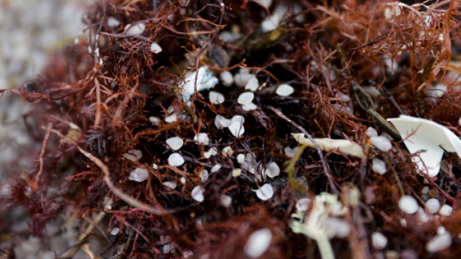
What is the Euclidean distance between the surface at (x=450, y=99) and the dried plant stem seen at (x=120, y=192)? Roughly is fine. Answer in a sentence.
The segment joining the surface at (x=450, y=99) and the dried plant stem seen at (x=120, y=192) has a length of 7 centimetres.
What is the Euclidean distance between the surface at (x=130, y=162) and the white shell fragment seen at (x=331, y=145)? Roughly is fine. Answer in a sentence.
The segment joining the surface at (x=130, y=162) and the white shell fragment seen at (x=331, y=145) has a length of 4 centimetres.
What is the Euclidean distance between the surface at (x=255, y=32) and the surface at (x=200, y=212)? Roughly is fine. Answer in a sentence.
The segment joining the surface at (x=255, y=32) and the surface at (x=200, y=212) has a length of 4 centimetres.
Say the depth of the white shell fragment seen at (x=331, y=145). Roughly is fine. Answer in a sentence.
The distance between the lens and the white shell fragment seen at (x=331, y=145) is 9 centimetres.
Is the surface at (x=255, y=32) nearer the camera than the dried plant stem seen at (x=120, y=192) is?
No
Is the surface at (x=130, y=162) less than 20 centimetres out from the lens?
Yes
i need the depth for the surface at (x=200, y=212)
Roughly is fine. Answer in a sentence.
The surface at (x=200, y=212) is at a depth of 9 centimetres.
